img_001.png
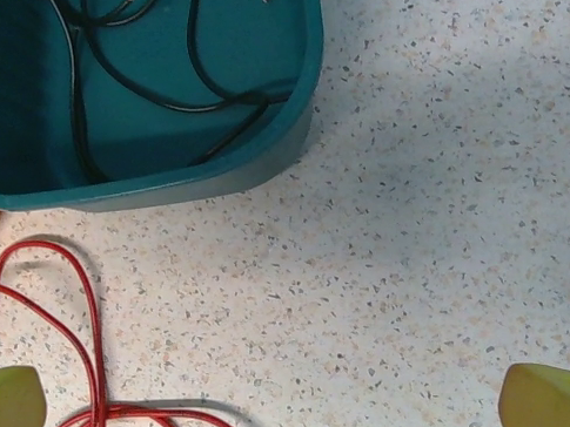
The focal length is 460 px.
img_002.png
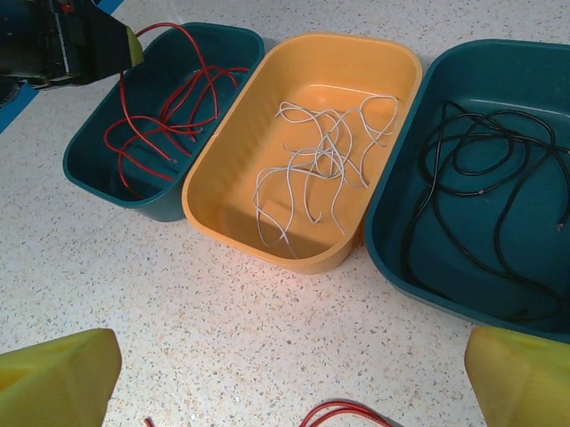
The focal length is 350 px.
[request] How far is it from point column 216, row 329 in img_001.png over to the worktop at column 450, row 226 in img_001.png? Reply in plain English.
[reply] It comes to 11.3 centimeters.
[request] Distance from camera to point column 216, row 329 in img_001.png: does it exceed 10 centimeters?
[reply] Yes
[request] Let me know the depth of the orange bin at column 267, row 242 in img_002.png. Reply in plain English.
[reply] 33.9 centimeters from the camera.
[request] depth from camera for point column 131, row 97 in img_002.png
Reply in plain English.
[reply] I'd estimate 42.6 centimeters.
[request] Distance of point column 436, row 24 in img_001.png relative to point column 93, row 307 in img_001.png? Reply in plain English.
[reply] Straight line: 21.3 centimeters.
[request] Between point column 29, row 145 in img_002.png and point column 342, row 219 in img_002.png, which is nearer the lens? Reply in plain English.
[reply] It looks like point column 342, row 219 in img_002.png is nearer.
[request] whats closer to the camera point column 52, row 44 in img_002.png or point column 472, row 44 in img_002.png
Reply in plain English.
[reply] That's point column 52, row 44 in img_002.png.
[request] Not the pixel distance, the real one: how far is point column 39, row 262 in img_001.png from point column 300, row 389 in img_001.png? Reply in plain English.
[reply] About 14.6 centimeters, straight-line.
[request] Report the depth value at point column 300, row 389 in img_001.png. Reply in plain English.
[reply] Estimated at 19.6 centimeters.
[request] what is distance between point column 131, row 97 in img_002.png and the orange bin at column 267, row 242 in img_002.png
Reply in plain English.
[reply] roughly 25.8 centimeters
